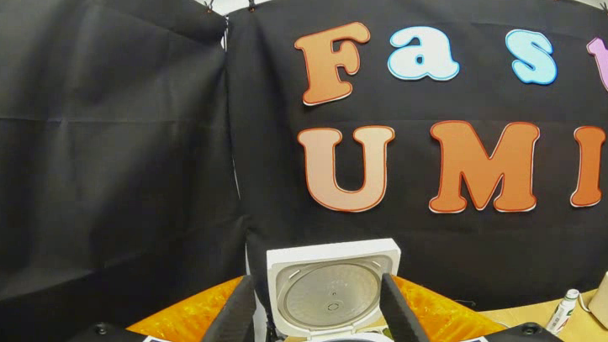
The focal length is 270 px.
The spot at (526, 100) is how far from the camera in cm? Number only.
56.8

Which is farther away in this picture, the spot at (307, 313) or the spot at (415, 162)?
spot at (415, 162)

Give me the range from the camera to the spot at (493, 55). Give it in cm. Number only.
60.0

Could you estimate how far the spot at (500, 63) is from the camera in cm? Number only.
59.3

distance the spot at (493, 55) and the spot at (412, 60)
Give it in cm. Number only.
27.2

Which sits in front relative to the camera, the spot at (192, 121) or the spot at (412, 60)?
spot at (412, 60)

